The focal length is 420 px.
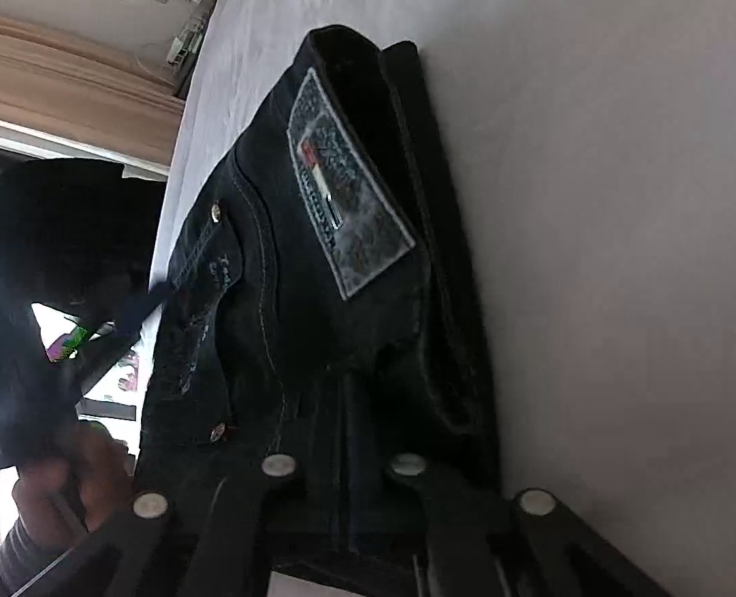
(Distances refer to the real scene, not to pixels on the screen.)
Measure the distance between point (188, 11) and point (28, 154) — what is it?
112.9cm

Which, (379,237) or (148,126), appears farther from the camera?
(148,126)

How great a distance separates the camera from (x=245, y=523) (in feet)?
0.20

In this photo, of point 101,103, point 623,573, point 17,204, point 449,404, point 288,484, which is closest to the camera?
point 623,573

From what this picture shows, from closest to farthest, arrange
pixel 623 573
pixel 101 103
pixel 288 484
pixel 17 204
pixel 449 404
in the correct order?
pixel 623 573, pixel 288 484, pixel 449 404, pixel 17 204, pixel 101 103

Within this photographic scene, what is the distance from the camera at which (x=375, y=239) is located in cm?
12.8

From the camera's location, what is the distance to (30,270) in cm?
97.5

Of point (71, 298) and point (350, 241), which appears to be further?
point (71, 298)

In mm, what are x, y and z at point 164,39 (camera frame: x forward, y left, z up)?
(1798, 1129, 1453)

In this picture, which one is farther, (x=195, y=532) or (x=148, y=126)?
(x=148, y=126)

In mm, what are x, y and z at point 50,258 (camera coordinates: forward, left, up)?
(1004, 974, 112)

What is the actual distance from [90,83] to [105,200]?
96.7 cm

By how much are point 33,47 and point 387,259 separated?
2471mm

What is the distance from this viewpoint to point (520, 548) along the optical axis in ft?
0.20

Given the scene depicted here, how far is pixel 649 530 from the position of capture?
0.08m

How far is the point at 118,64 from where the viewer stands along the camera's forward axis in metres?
1.70

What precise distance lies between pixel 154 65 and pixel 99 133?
2.283 feet

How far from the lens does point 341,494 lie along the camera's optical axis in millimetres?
76

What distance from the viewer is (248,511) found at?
0.07 metres

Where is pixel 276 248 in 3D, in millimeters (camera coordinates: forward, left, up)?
(175, 39, 21)

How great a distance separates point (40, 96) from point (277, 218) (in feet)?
6.76

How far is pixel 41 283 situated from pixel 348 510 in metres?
1.36

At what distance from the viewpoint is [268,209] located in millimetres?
182
